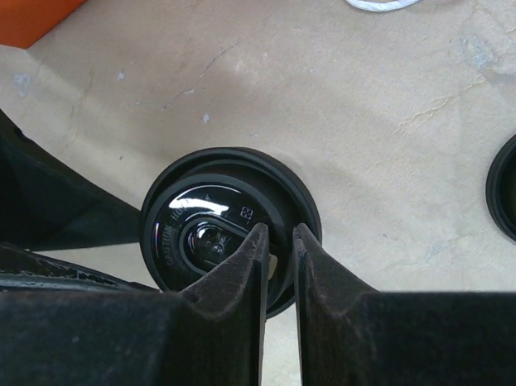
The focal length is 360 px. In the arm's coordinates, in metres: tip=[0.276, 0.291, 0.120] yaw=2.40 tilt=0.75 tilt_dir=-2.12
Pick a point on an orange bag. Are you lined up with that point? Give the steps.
Orange bag: at (7, 17)
Where the gripper would land if lowered vertically: (280, 229)
Gap right in the picture ≈ -0.185 m
Gap up in the picture ≈ 0.111 m
Picture right, in the arm's axes = (cos(yaw), sin(yaw)) = (cos(2.40), sin(2.40)) = (-0.737, 0.675)
Picture up, in the arm's axes = (-sin(yaw), cos(yaw)) = (-0.675, -0.737)
Move = gap right × picture right + gap up × picture up = -0.185 × (-0.737, 0.675) + 0.111 × (-0.675, -0.737) = (0.061, -0.207) m
Target = tip + move = (0.276, 0.291) + (0.061, -0.207) = (0.337, 0.084) m
Distance to move = √(0.061² + (-0.207)²) = 0.216 m
Lined up (within 0.02 m)? 0.216 ≥ 0.02, so no
